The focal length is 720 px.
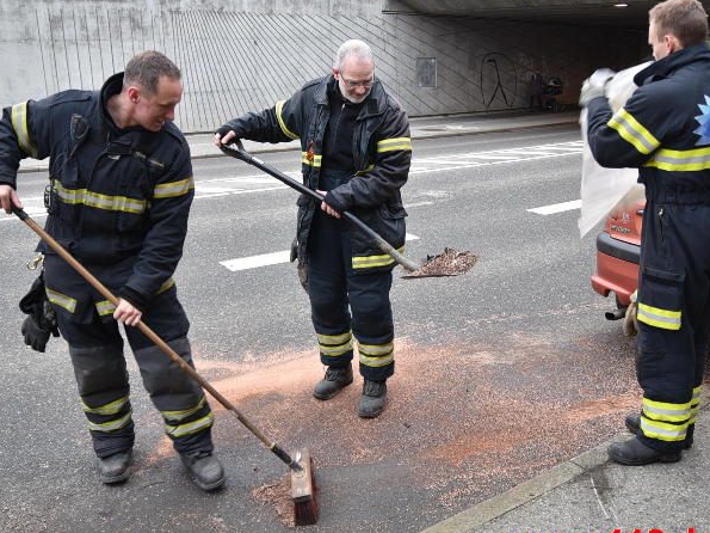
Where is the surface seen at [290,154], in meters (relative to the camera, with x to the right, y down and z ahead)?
(-1.31, -2.28, 14.72)

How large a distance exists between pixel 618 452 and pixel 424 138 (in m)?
15.1

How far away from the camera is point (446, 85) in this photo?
23.3 meters

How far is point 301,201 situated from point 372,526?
169cm

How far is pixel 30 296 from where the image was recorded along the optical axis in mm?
3270

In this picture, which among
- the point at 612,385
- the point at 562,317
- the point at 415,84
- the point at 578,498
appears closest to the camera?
the point at 578,498

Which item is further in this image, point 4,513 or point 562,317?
point 562,317

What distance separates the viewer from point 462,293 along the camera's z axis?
5716 millimetres

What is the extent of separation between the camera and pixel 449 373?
4283mm

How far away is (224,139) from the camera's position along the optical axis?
3797 mm

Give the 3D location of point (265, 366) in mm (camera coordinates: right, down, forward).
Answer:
(-553, 617, 4473)

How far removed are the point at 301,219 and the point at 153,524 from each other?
1623mm

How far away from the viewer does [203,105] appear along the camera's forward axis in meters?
19.2

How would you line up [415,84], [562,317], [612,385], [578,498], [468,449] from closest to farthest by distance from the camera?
[578,498] < [468,449] < [612,385] < [562,317] < [415,84]

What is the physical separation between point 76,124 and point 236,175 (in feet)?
30.1

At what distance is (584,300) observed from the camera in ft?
17.9

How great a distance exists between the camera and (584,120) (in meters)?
3.15

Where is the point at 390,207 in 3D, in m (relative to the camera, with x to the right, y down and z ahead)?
(0.19, -0.31, 3.77)

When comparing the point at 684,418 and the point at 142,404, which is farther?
the point at 142,404

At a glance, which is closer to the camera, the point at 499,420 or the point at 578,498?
the point at 578,498

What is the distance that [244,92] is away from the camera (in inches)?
776

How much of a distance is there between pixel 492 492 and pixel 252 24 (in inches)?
724

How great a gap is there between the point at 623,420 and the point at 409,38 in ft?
66.0
